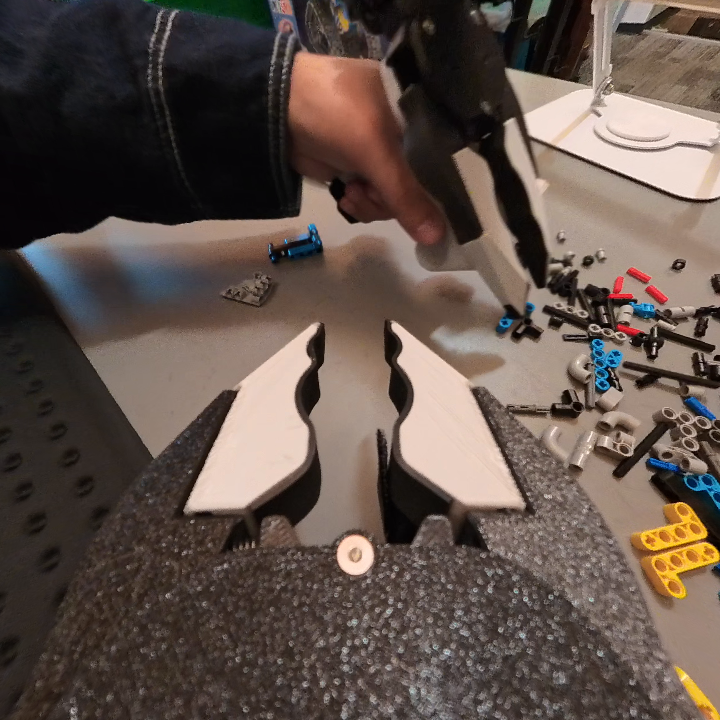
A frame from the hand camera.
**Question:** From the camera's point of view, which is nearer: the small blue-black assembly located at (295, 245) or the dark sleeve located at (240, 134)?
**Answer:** The dark sleeve.

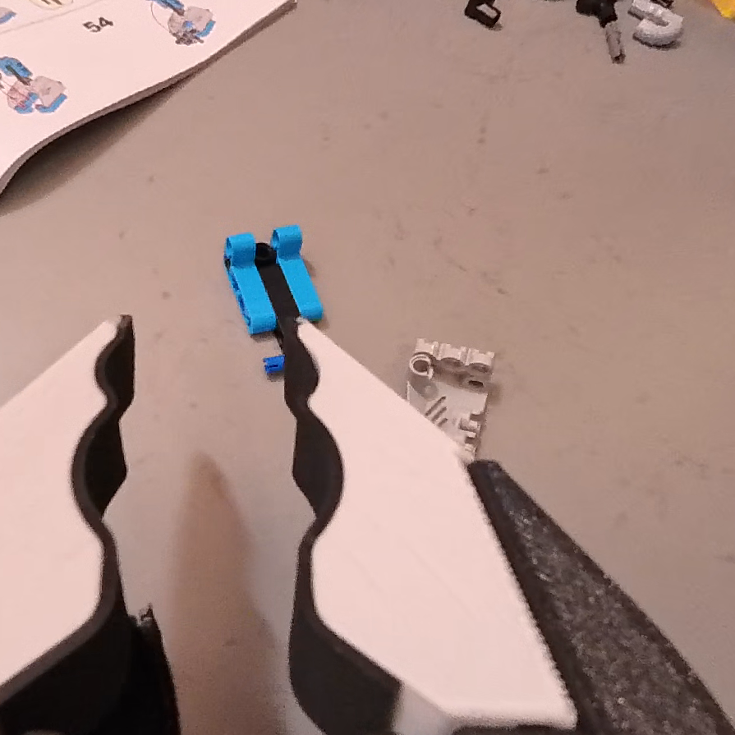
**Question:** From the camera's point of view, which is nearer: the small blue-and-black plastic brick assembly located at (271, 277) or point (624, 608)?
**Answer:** Point (624, 608).

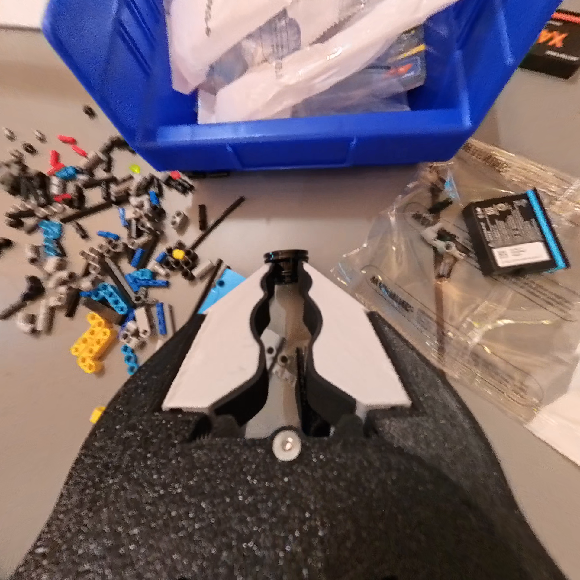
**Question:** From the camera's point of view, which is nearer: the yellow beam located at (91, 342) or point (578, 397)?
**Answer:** Point (578, 397).

